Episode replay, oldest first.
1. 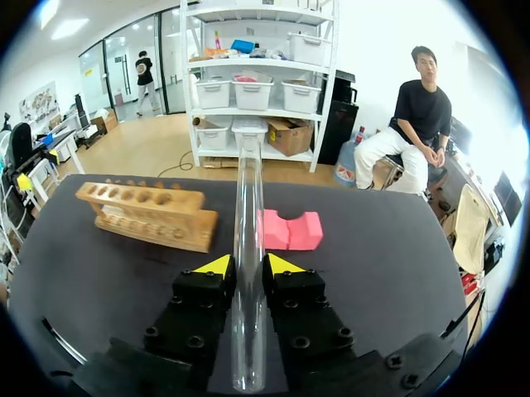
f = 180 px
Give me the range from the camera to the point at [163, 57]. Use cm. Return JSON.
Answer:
{"result_cm": 217.5}
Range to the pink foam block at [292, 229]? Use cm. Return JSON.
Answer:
{"result_cm": 24.1}
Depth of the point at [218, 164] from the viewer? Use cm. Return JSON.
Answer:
{"result_cm": 165.9}
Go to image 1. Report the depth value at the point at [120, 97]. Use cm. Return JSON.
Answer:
{"result_cm": 296.9}
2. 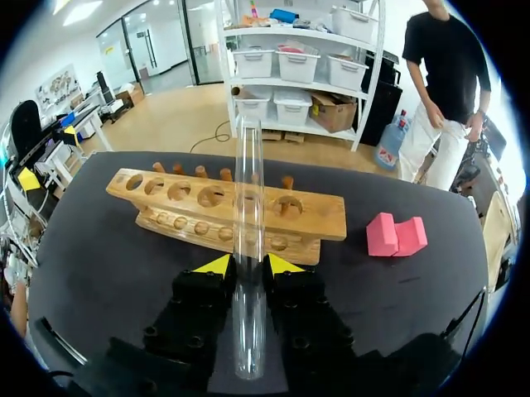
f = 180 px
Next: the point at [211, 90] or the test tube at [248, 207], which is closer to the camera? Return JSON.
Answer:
{"result": "test tube at [248, 207]"}
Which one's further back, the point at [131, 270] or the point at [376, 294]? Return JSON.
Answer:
{"result": "point at [131, 270]"}
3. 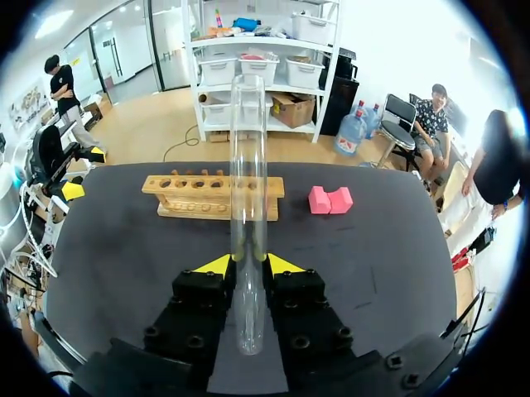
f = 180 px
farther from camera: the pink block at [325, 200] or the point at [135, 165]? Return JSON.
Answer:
{"result": "point at [135, 165]"}
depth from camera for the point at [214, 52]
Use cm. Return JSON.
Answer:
{"result_cm": 129.9}
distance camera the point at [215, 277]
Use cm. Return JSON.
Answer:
{"result_cm": 7.6}
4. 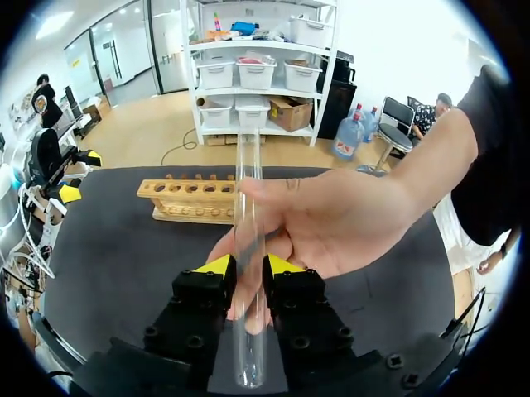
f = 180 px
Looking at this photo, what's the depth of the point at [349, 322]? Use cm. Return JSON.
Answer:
{"result_cm": 20.7}
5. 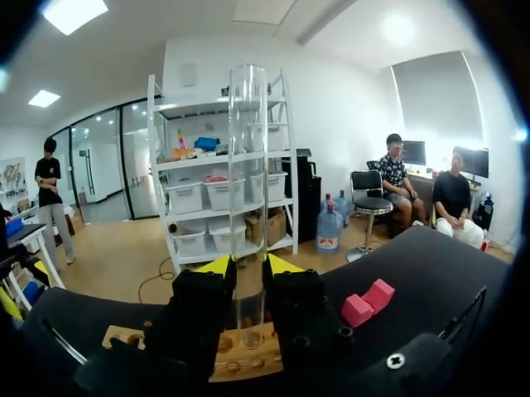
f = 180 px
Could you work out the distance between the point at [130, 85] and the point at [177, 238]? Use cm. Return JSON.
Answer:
{"result_cm": 308.4}
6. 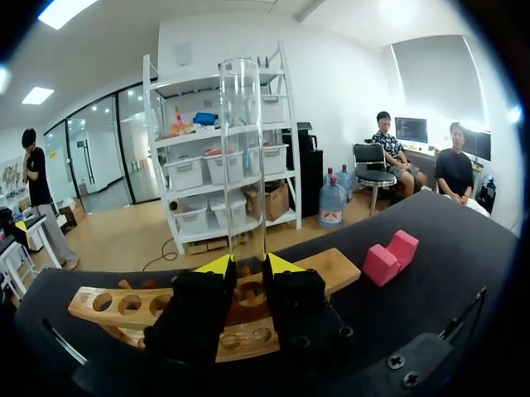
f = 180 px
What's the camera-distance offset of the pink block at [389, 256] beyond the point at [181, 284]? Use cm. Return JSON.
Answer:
{"result_cm": 8.5}
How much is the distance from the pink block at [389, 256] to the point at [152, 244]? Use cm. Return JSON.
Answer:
{"result_cm": 197.3}
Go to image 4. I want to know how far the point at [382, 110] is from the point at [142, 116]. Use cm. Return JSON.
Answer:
{"result_cm": 312.1}
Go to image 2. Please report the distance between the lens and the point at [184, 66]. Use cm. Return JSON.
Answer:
{"result_cm": 344.9}
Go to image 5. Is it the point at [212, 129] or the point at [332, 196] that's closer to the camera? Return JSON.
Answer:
{"result": "point at [212, 129]"}
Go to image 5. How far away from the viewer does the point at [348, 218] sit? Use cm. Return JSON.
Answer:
{"result_cm": 201.5}
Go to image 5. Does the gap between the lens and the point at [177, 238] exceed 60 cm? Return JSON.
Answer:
{"result": true}
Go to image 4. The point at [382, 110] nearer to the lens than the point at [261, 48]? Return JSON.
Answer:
{"result": true}
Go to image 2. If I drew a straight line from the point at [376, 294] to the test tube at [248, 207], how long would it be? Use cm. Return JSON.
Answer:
{"result_cm": 18.8}
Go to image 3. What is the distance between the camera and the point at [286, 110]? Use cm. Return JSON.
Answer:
{"result_cm": 144.6}
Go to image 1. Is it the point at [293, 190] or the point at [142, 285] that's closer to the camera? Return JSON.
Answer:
{"result": "point at [142, 285]"}
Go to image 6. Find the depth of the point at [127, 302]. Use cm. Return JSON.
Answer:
{"result_cm": 8.1}
